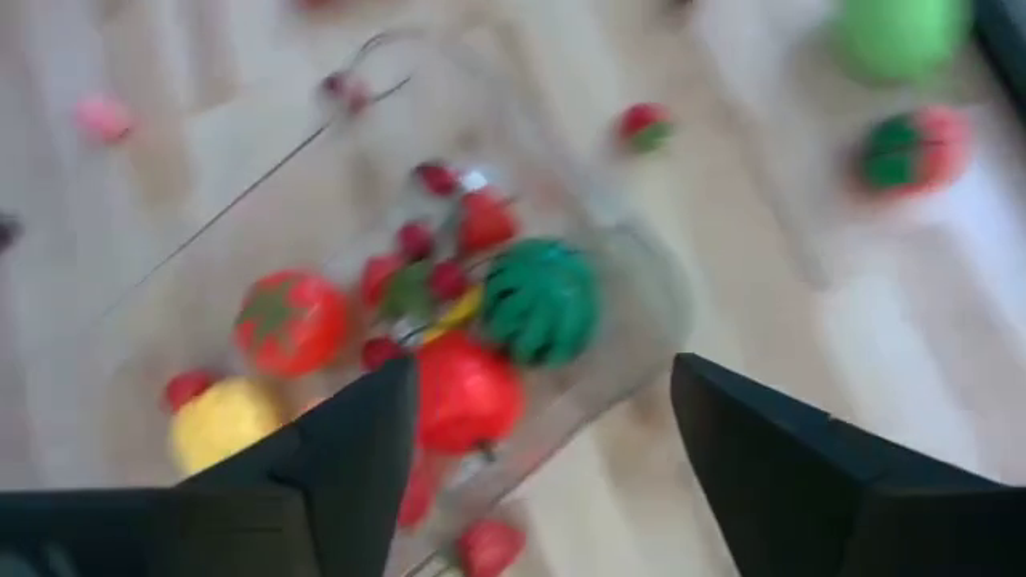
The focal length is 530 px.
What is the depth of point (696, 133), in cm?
29.6
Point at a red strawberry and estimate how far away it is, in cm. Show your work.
Position in the image: (492, 542)
Edges: (459, 548), (523, 548)
Apparent size = 523 − 459 = 64 px
Physical size ≈ 3.3 cm
Depth = focal length × physical size ÷ apparent size = 530 × 3.3 ÷ 64 = 27.3 cm
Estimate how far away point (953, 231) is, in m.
0.27
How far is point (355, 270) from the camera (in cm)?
30.4
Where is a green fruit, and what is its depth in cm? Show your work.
Position in the image: (539, 311)
Edges: (540, 239), (540, 364)
Apparent size = 364 − 239 = 125 px
Physical size ≈ 5.7 cm
Depth = focal length × physical size ÷ apparent size = 530 × 5.7 ÷ 125 = 24.2 cm
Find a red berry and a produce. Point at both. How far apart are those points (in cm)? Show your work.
Red berry: pixel (446, 281), depth ≈ 27.2 cm
Produce: pixel (290, 321), depth ≈ 25.0 cm
Offset across the image ≈ 7.5 cm
Depth offset = 27.2 − 25.0 = 2.2 cm
Straight-line distance = √(offset across the image² + depth offset²) = √(7.5² + 2.2²) = 7.8 cm
